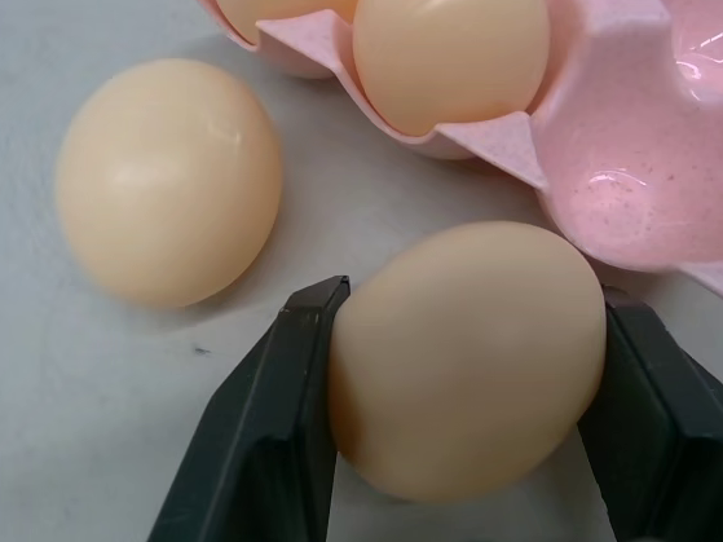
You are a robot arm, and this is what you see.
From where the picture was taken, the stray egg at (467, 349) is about 7 cm away.
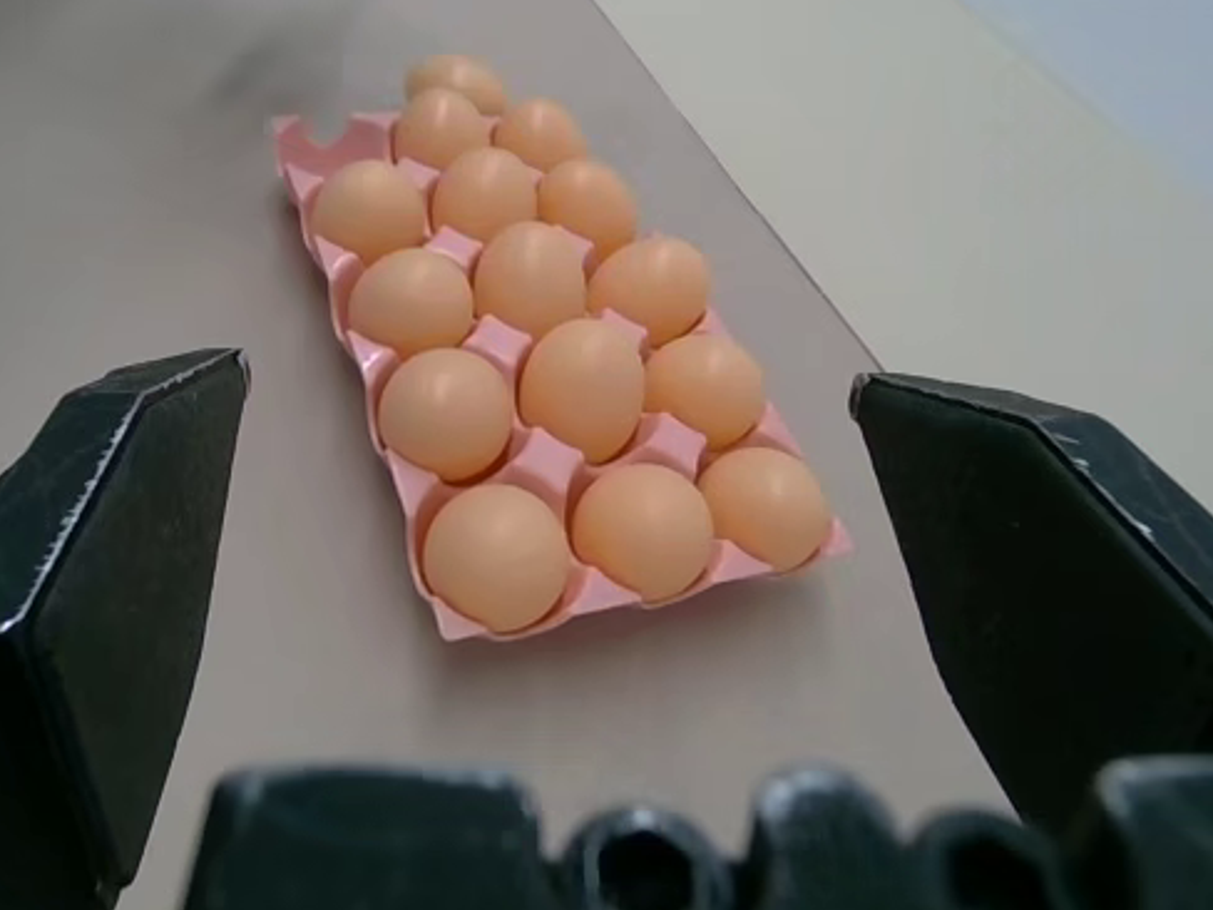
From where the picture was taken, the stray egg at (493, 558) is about 25 cm away.
